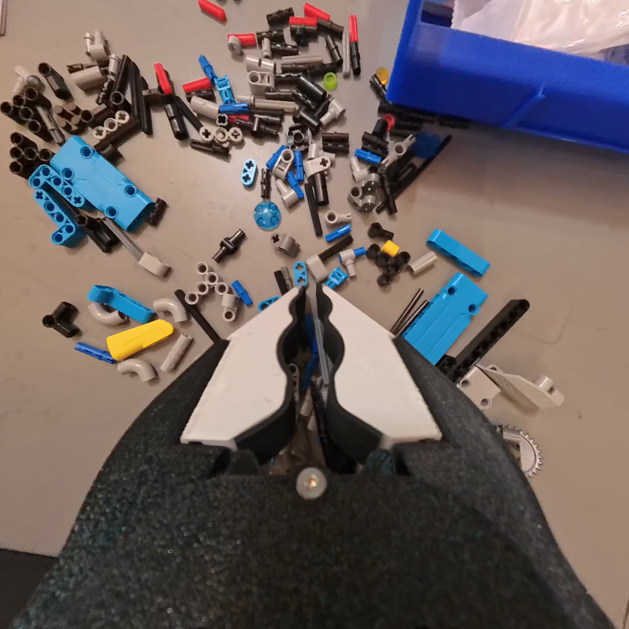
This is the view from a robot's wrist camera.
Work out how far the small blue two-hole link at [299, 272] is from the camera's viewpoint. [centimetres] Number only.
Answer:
15.7
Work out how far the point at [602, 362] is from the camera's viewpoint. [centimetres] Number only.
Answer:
16.5
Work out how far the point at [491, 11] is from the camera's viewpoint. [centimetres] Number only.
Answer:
12.8
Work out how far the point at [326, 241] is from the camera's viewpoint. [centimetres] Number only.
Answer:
16.1
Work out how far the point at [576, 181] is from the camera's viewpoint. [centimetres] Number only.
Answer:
16.2
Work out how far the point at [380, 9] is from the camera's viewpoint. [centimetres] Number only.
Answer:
15.8
